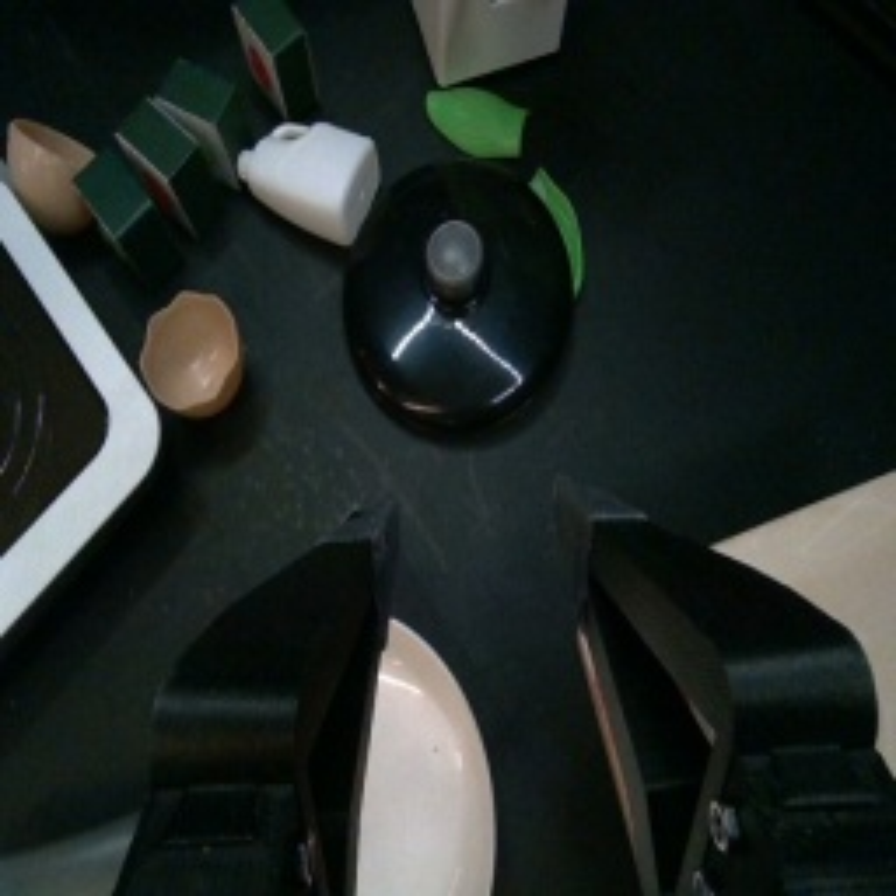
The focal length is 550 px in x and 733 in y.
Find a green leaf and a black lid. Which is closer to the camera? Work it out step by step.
Green leaf: at (502, 131), depth: about 29.1 cm
Black lid: at (456, 316), depth: about 25.0 cm
Compare the depths: 25.0 < 29.1
Answer: black lid
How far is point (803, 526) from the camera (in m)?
0.140
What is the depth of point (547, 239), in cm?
26.4
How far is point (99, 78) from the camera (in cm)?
31.2
